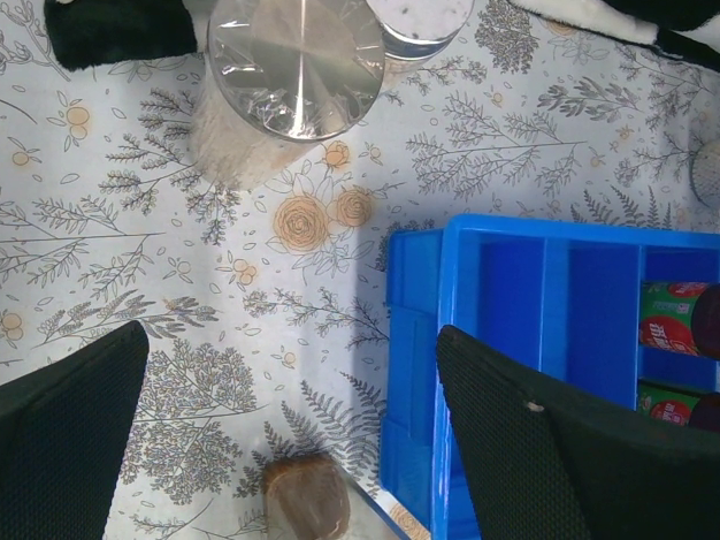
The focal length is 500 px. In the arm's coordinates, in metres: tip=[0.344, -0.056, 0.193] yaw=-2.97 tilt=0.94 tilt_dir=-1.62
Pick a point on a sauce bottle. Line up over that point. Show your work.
Sauce bottle: at (719, 321)
Where the gripper would land: (214, 305)
Gap right in the picture ≈ 0.308 m
Gap up in the picture ≈ -0.010 m
Picture right, in the arm's axes = (cos(yaw), sin(yaw)) = (cos(-2.97), sin(-2.97)) = (-0.985, -0.171)
Picture up, in the arm's axes = (-sin(yaw), cos(yaw)) = (0.171, -0.985)
Move = gap right × picture right + gap up × picture up = 0.308 × (-0.985, -0.171) + (-0.010) × (0.171, -0.985) = (-0.305, -0.043) m
Target = tip + move = (0.344, -0.056) + (-0.305, -0.043) = (0.039, -0.099) m
Length of the move = √((-0.305)² + (-0.043)²) = 0.308 m
Lined up before the move (within 0.02 m)? 0.308 ≥ 0.02, so no
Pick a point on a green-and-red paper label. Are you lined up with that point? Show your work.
Green-and-red paper label: at (668, 298)
Where the gripper would land: (214, 305)
Gap right in the picture ≈ 0.308 m
Gap up in the picture ≈ 0.004 m
Picture right, in the arm's axes = (cos(yaw), sin(yaw)) = (cos(-2.97), sin(-2.97)) = (-0.985, -0.171)
Picture up, in the arm's axes = (-sin(yaw), cos(yaw)) = (0.171, -0.985)
Move = gap right × picture right + gap up × picture up = 0.308 × (-0.985, -0.171) + 0.004 × (0.171, -0.985) = (-0.303, -0.057) m
Target = tip + move = (0.344, -0.056) + (-0.303, -0.057) = (0.041, -0.113) m
Length of the move = √((-0.303)² + (-0.057)²) = 0.308 m
Lined up (within 0.02 m)? 0.308 ≥ 0.02, so no
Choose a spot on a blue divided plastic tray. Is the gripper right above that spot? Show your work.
Blue divided plastic tray: at (529, 281)
Where the gripper would land: (214, 305)
Gap right in the picture ≈ 0.205 m
Gap up in the picture ≈ 0.016 m
Picture right, in the arm's axes = (cos(yaw), sin(yaw)) = (cos(-2.97), sin(-2.97)) = (-0.985, -0.171)
Picture up, in the arm's axes = (-sin(yaw), cos(yaw)) = (0.171, -0.985)
Move = gap right × picture right + gap up × picture up = 0.205 × (-0.985, -0.171) + 0.016 × (0.171, -0.985) = (-0.199, -0.051) m
Target = tip + move = (0.344, -0.056) + (-0.199, -0.051) = (0.145, -0.107) m
Length of the move = √((-0.199)² + (-0.051)²) = 0.205 m
Lined up (within 0.02 m)? 0.205 ≥ 0.02, so no
